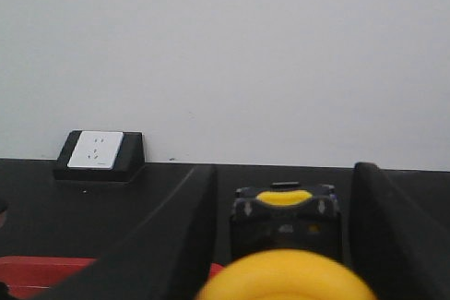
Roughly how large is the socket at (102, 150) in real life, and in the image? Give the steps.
Actual span ≈ 8.7 cm
Edge pixels: (74, 150), (118, 150)
Span in pixels = 118 − 74 = 44 px
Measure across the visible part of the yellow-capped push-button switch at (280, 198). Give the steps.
Actual span ≈ 1.1 cm
Edge pixels: (258, 199), (310, 197)
Span in pixels = √((310 − 258)² + (199 − 197)²) = 52 px
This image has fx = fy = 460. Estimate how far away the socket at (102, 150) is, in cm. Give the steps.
Depth = focal length × actual span / span in pixels = 460 × 8.7 / 44 = 91.0 cm
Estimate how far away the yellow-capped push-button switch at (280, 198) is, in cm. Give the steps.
Depth = focal length × actual span / span in pixels = 460 × 1.1 / 52 = 9.7 cm
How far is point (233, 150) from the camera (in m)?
0.957
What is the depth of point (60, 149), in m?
0.975
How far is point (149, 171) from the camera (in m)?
0.927
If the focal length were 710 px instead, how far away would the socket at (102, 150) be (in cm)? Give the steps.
Depth = focal length × actual span / span in pixels = 710 × 8.7 / 44 = 140.4 cm
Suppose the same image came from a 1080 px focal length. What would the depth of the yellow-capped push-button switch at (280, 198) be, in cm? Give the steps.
Depth = focal length × actual span / span in pixels = 1080 × 1.1 / 52 = 22.8 cm
